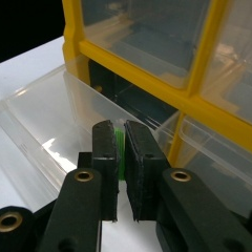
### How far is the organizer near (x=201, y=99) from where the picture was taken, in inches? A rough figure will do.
Somewhere near 6 in.

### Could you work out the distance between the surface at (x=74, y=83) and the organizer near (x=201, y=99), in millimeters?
Just about 119 mm.

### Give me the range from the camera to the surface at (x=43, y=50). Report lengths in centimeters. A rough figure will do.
It's roughly 43 cm from the lens.

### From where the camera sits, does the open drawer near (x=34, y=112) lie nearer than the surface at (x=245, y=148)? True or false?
false

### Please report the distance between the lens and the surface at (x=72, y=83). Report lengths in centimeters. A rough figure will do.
The surface at (x=72, y=83) sits about 22 cm away.

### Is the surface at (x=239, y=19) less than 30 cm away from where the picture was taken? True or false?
true

